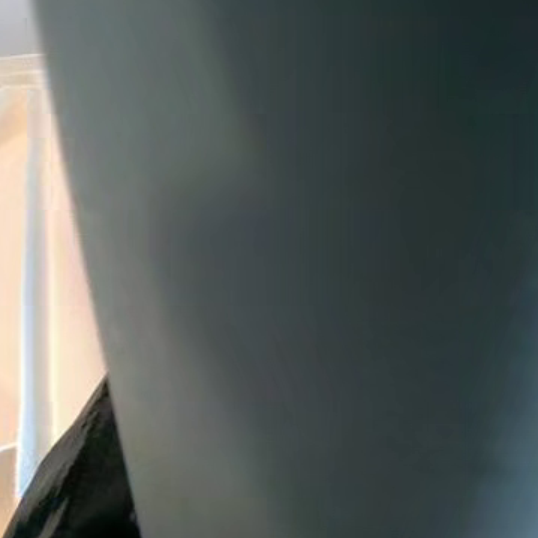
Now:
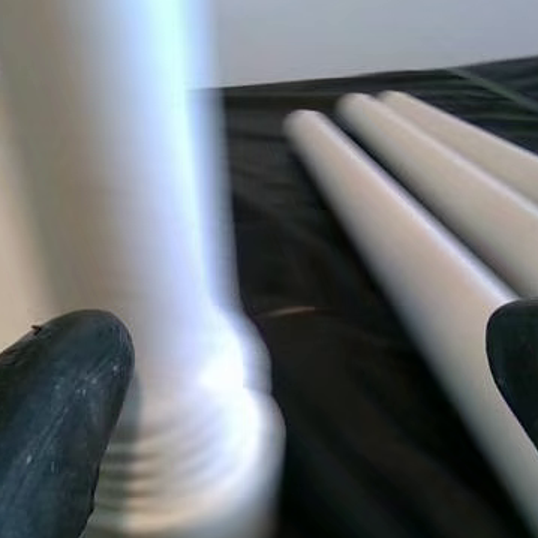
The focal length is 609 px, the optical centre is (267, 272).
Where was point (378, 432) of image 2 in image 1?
out of view
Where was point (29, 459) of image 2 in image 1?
on the gripper
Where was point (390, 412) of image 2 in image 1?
out of view
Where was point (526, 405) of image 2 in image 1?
on the gripper
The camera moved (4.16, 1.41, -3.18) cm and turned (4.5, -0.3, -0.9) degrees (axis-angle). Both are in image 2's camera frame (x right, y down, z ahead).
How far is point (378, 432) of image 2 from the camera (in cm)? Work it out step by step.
Match in image 1: out of view, so can't triangulate
Depth: about 18.5 cm
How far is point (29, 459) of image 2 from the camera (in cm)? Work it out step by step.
Match in image 1: it moves with the camera, so can't triangulate
Depth: about 6.5 cm
